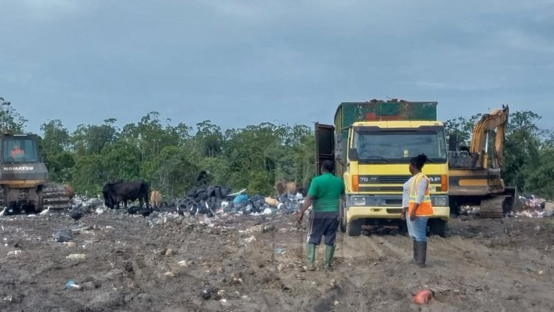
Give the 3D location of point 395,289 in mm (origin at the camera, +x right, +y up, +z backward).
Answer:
(1535, -1735, -9331)

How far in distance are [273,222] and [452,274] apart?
31.1 feet

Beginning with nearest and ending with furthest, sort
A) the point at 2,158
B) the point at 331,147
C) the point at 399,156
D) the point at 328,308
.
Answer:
1. the point at 328,308
2. the point at 399,156
3. the point at 331,147
4. the point at 2,158

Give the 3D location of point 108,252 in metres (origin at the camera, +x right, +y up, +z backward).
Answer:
(-3.21, -1.85, -13.58)

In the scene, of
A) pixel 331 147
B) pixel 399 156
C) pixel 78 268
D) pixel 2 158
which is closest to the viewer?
pixel 78 268

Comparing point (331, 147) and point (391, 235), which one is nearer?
point (391, 235)

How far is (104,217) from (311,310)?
15.6m

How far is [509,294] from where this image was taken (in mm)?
9068

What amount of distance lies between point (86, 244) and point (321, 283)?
277 inches

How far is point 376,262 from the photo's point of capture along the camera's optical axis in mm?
11645

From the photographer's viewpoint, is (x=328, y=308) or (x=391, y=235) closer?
(x=328, y=308)

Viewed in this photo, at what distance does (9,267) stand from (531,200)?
18.9 metres

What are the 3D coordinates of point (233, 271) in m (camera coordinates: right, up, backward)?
(-0.68, -1.78, -11.09)

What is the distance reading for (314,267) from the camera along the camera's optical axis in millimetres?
11141

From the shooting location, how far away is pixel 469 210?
881 inches

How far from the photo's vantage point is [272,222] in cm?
1967

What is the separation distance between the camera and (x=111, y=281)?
33.8 feet

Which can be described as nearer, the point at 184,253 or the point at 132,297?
the point at 132,297

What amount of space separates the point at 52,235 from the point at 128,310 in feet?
30.2

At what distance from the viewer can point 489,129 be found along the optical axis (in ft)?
72.2

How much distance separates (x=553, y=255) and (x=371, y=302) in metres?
6.03

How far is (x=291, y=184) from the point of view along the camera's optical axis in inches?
1119

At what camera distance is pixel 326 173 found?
1105 cm
